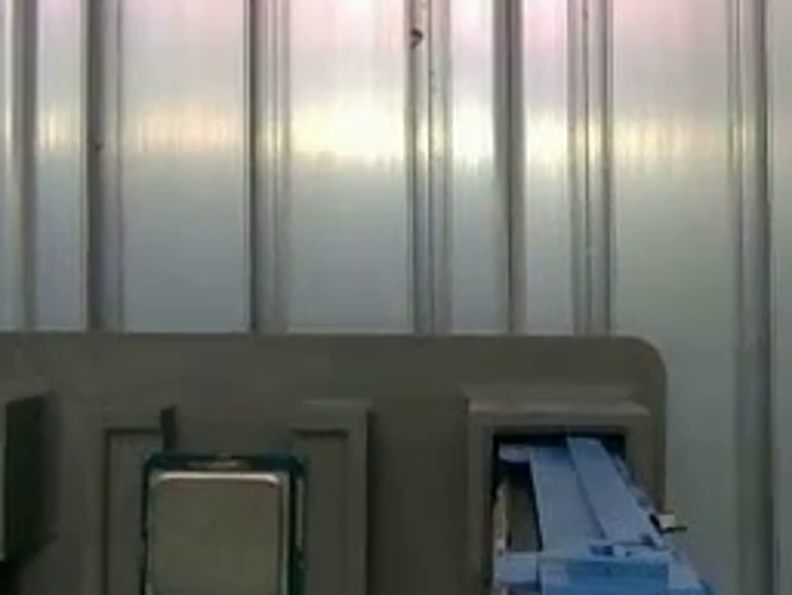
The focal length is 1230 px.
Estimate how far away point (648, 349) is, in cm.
29.7
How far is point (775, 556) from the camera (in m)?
0.304
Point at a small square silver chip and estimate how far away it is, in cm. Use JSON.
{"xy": [214, 519], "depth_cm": 27.9}
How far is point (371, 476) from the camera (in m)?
0.292
